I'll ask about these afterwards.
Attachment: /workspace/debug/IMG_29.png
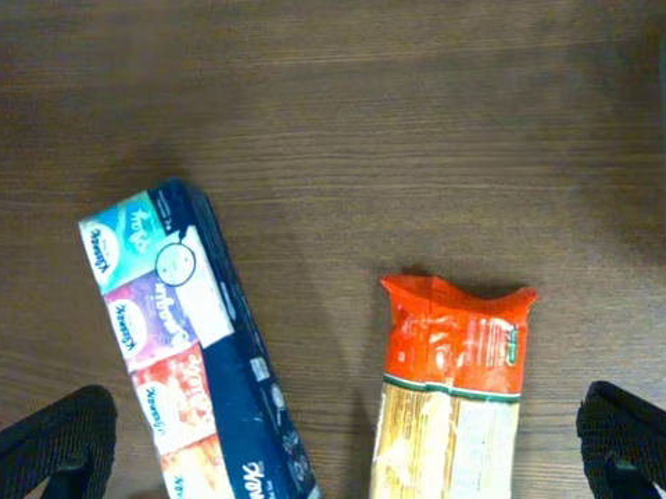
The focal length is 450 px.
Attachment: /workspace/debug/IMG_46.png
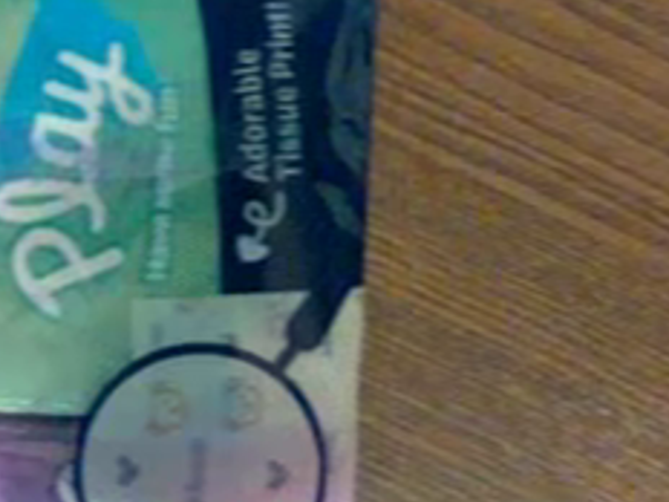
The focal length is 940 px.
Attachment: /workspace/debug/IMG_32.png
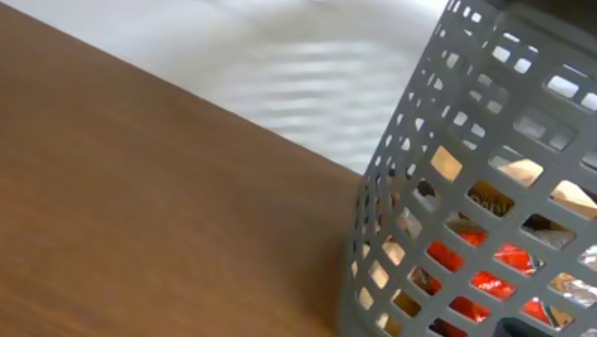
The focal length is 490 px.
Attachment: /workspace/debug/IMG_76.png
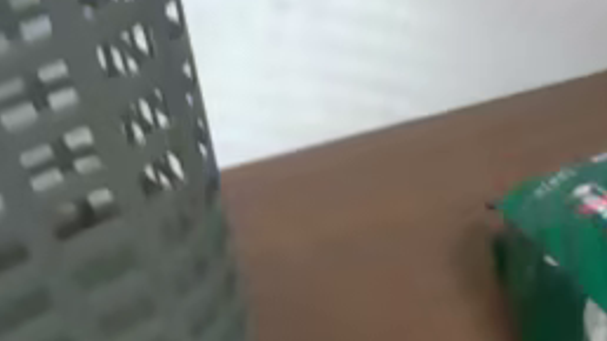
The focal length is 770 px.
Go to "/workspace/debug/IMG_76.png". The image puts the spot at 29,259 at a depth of 25.4 cm.
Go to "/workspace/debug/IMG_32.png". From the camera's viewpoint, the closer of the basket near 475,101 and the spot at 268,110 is the basket near 475,101.
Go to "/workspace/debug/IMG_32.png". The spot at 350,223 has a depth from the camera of 53.4 cm.
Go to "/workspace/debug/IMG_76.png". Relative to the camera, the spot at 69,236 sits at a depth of 25.9 cm.
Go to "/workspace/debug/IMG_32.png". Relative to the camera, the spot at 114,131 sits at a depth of 47.0 cm.
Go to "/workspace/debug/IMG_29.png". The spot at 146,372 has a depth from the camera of 28.4 cm.
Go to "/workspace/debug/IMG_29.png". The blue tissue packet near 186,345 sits 28.0 cm from the camera.
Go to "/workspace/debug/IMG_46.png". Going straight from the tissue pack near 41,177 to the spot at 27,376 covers 2.1 cm.
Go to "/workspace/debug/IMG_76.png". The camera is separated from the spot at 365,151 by 59.6 cm.
